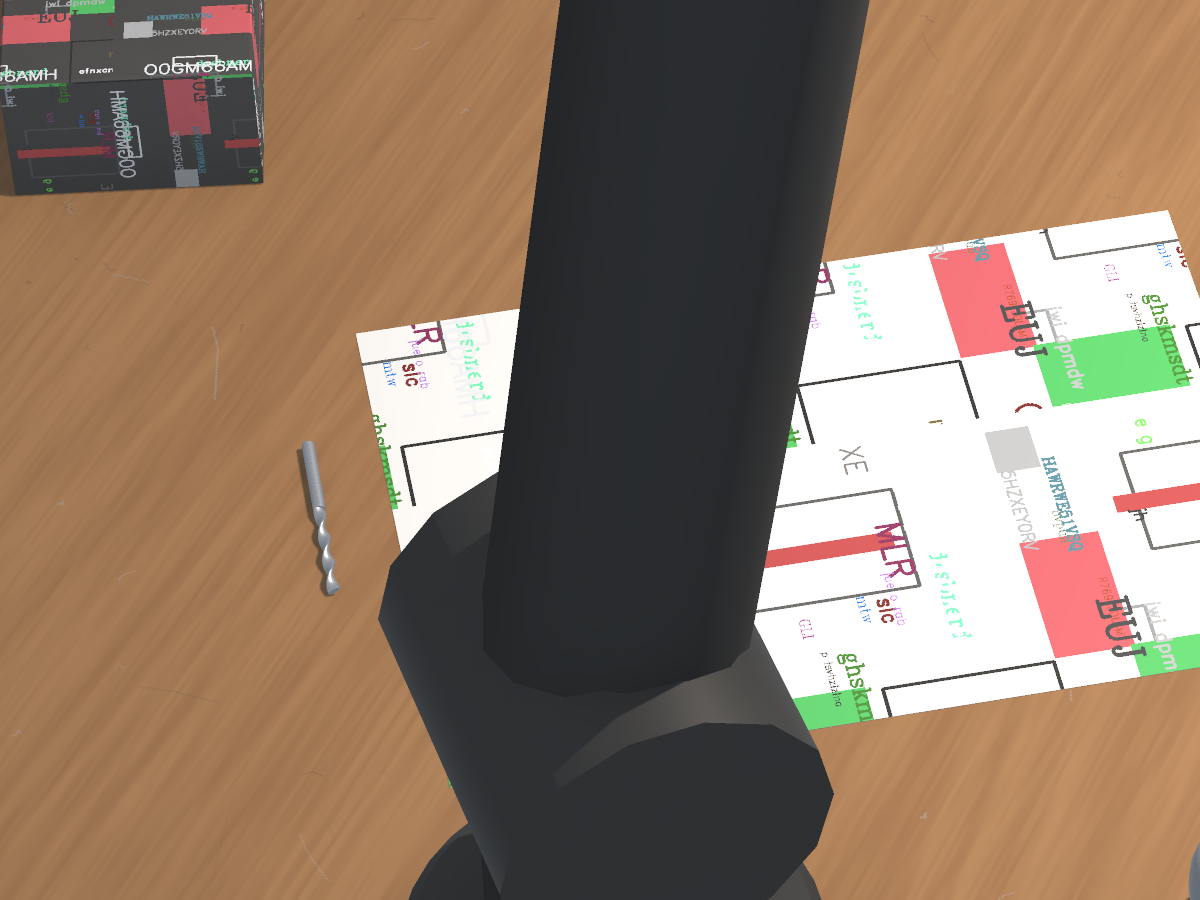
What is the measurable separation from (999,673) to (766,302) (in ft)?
1.26

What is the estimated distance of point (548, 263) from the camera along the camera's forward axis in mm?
1409

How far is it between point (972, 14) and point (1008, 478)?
0.766 feet

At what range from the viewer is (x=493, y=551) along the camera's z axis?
1504 millimetres

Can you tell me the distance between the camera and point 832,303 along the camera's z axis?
187.1cm

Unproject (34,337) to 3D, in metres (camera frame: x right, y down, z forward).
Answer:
(-0.202, -0.040, 1.872)

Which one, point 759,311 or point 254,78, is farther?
point 254,78

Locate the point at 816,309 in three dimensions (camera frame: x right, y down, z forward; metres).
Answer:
(0.077, -0.050, 1.869)

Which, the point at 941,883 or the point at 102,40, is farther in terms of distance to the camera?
the point at 102,40

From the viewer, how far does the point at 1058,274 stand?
187.7 centimetres

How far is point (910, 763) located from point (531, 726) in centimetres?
26.0

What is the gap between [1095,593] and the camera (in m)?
1.78

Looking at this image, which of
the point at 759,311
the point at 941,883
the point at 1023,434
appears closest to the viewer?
the point at 759,311

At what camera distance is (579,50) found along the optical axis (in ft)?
4.44

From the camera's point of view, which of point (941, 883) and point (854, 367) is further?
point (854, 367)

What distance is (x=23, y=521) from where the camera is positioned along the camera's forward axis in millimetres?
1813

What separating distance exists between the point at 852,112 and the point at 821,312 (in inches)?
4.04

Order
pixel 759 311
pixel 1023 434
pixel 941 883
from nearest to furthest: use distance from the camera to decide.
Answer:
1. pixel 759 311
2. pixel 941 883
3. pixel 1023 434

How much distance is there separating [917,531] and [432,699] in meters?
0.30

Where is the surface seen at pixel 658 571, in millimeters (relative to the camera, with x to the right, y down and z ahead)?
(16, 34, 1462)

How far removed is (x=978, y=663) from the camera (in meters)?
1.76

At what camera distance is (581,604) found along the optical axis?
1.47 metres

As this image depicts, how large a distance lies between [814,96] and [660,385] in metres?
0.10
